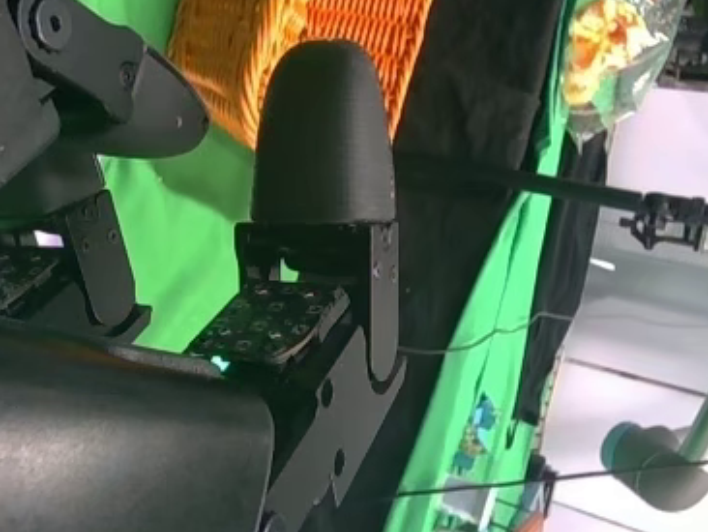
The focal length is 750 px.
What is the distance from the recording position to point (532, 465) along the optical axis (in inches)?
62.78

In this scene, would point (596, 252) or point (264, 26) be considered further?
point (596, 252)

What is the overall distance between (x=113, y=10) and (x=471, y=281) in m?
0.638

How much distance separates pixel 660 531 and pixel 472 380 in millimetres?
1201

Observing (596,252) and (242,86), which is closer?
(242,86)

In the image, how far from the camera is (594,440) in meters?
1.887

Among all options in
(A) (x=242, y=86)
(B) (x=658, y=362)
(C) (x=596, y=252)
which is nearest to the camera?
(A) (x=242, y=86)

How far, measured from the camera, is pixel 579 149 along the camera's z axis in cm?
110.9

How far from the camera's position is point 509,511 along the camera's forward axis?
56.53 inches

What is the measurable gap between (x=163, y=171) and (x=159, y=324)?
9.4 cm

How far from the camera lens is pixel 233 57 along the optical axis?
37.1cm

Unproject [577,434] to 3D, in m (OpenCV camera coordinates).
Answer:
(0.539, 0.408, 1.902)

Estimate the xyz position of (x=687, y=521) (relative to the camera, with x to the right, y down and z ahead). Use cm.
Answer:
(78.2, 60.1, 186.9)

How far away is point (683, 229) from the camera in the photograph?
1.440 metres

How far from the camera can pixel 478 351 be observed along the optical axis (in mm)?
936

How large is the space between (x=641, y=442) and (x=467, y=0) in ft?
2.971

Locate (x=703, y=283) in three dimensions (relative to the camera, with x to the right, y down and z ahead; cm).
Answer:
(70.1, 3.3, 158.5)

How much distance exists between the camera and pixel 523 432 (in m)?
1.365

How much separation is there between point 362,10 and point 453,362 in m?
0.494

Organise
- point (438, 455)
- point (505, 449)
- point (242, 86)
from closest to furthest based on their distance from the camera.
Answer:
point (242, 86) < point (438, 455) < point (505, 449)

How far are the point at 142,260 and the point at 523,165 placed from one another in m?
0.648

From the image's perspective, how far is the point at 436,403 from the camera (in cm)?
90.7

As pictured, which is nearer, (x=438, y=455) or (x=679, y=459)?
(x=438, y=455)
